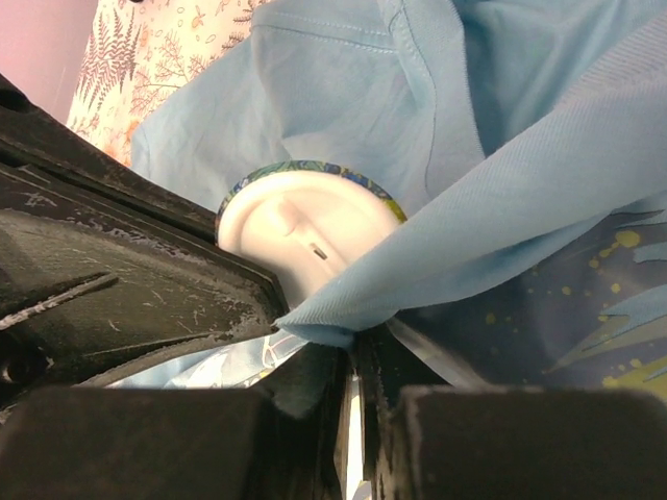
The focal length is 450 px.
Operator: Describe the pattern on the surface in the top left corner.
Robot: Plant print on a pale background
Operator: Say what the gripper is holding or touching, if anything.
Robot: Light blue fabric
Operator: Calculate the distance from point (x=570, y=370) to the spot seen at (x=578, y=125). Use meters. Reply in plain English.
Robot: About 0.090 m.
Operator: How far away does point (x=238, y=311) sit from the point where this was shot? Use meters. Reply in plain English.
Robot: I'd estimate 0.094 m.
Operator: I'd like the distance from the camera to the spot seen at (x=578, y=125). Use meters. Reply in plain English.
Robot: The depth is 0.091 m.
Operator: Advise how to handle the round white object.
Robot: Grip it gently by the rim
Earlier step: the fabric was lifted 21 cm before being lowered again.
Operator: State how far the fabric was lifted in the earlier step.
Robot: 21 cm
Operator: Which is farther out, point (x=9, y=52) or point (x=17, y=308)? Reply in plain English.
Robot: The farther one is point (x=9, y=52).
